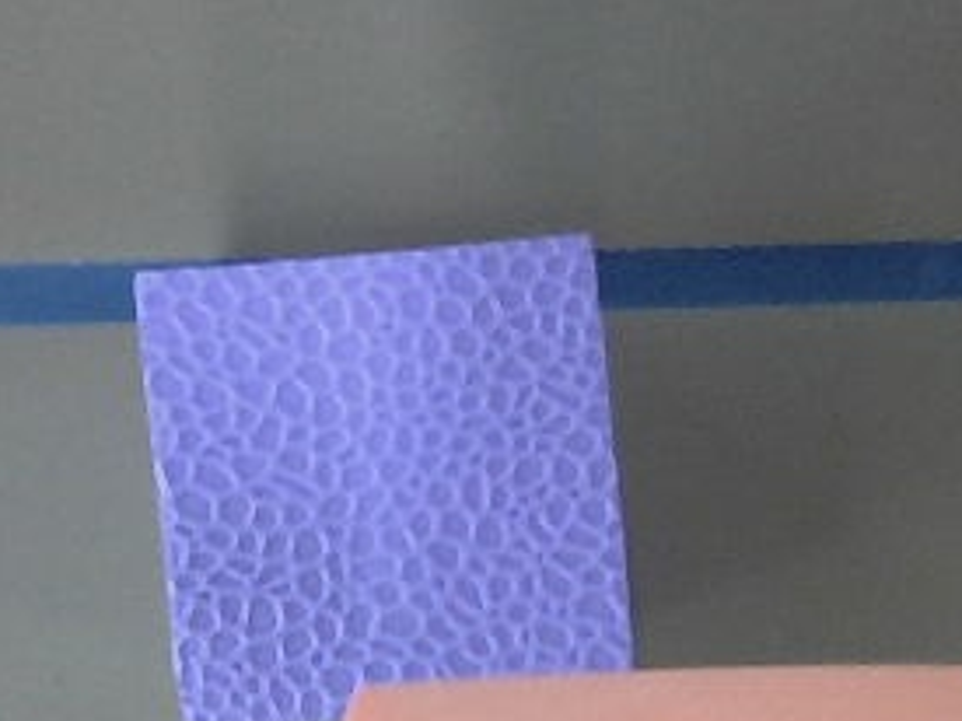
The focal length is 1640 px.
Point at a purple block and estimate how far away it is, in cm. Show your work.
Pixel: (383, 425)
Opposite edges: (161, 506), (613, 457)
Size in the image = sqrt((613 - 161)^2 + (506 - 457)^2) = 455 px
Physical size ≈ 5.7 cm
Depth = focal length * physical size / size in the image = 1640 * 5.7 / 455 = 20.5 cm
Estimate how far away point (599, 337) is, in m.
0.206
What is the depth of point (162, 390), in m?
0.204
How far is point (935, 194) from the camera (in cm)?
27.0
